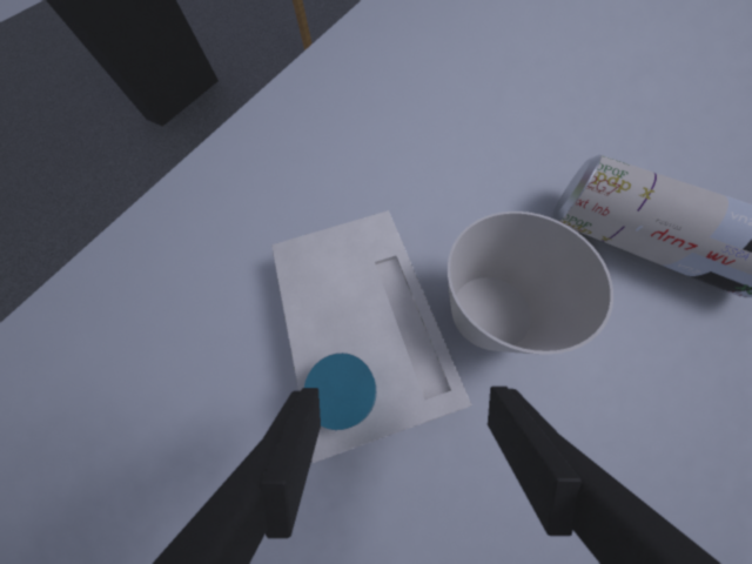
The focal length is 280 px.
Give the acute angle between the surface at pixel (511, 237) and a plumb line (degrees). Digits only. 12
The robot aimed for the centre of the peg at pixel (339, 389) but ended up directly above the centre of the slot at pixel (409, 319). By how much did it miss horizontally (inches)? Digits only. 2
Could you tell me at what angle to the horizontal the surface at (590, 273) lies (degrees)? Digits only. 79
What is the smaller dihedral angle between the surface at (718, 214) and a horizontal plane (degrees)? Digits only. 16
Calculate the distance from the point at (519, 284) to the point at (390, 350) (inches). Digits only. 4
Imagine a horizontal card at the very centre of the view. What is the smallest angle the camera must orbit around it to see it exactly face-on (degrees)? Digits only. 25
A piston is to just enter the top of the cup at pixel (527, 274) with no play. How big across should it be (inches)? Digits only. 3
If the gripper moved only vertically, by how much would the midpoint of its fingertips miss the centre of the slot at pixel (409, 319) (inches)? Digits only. 2
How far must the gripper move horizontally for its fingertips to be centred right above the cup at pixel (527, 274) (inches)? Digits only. 4
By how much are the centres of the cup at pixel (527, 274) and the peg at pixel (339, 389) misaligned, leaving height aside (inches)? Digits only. 5
